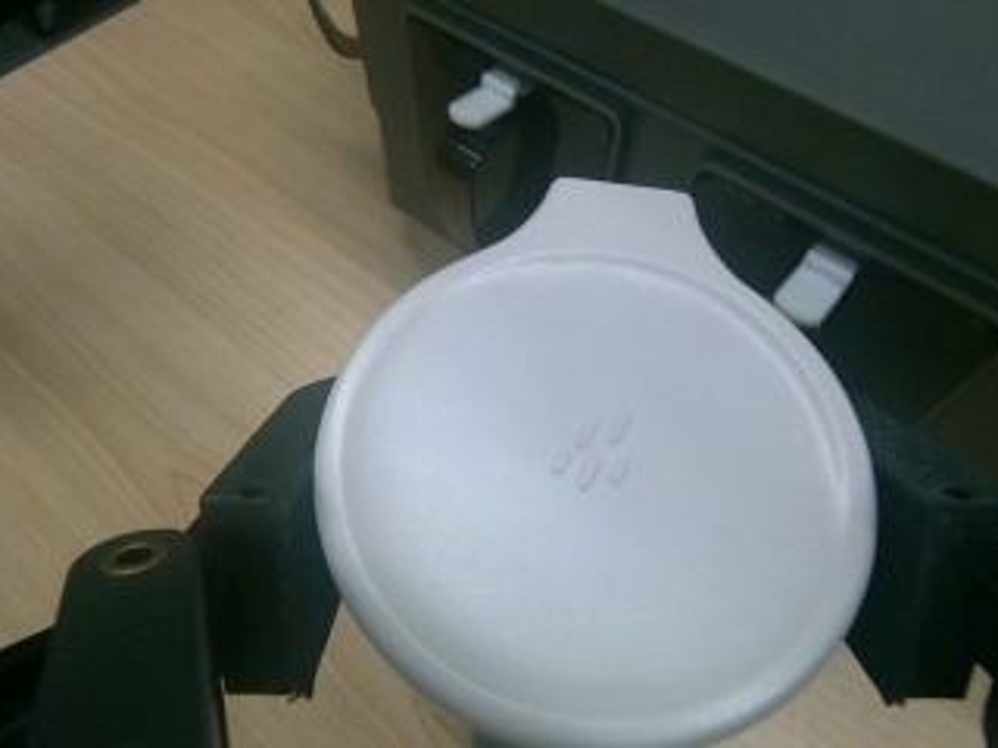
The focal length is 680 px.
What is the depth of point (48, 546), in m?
0.309
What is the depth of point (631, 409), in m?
0.086
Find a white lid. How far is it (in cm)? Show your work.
Location: (597, 493)
Edge pixels: (419, 287), (771, 709)
Size in the image = sqrt((771 - 419)^2 + (709 - 287)^2) = 550 px
Physical size: about 6.5 cm
Distance = focal length * physical size / size in the image = 680 * 6.5 / 550 = 8.0 cm
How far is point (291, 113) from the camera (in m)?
0.454
